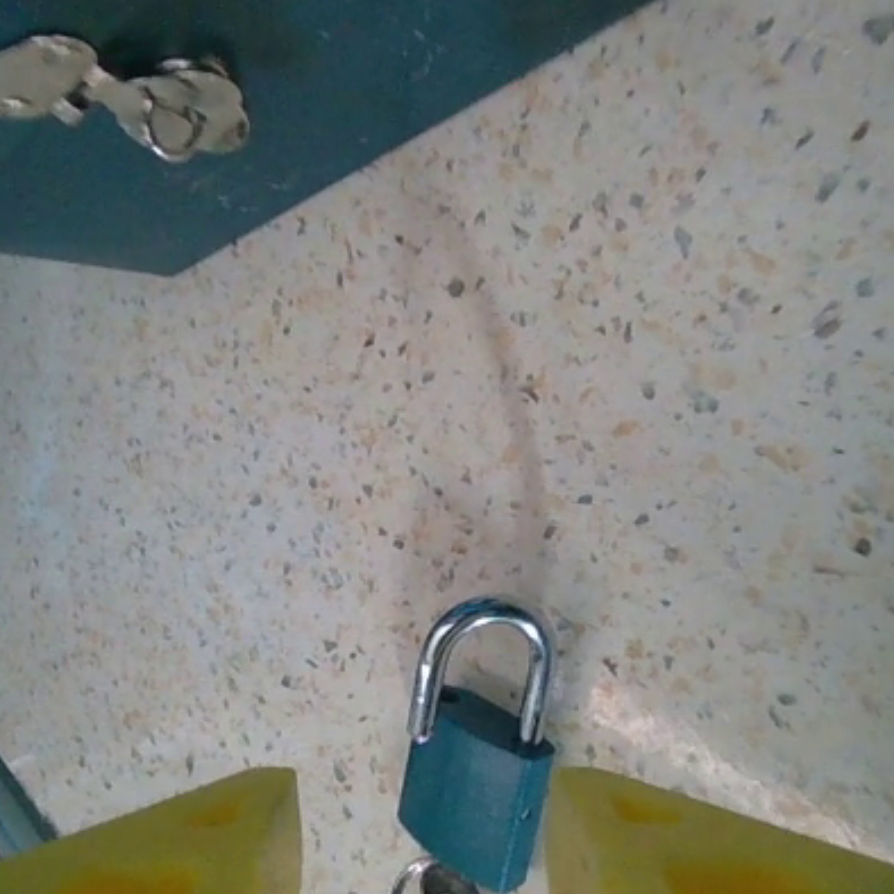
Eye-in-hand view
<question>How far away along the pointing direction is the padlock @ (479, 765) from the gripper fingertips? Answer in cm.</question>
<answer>Around 3.7 cm to go.</answer>
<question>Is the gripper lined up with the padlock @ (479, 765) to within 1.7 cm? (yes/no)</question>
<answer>no</answer>
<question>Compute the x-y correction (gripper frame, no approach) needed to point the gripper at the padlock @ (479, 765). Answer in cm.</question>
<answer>The gripper should go 0.9 cm to the right and 3.0 cm down.</answer>
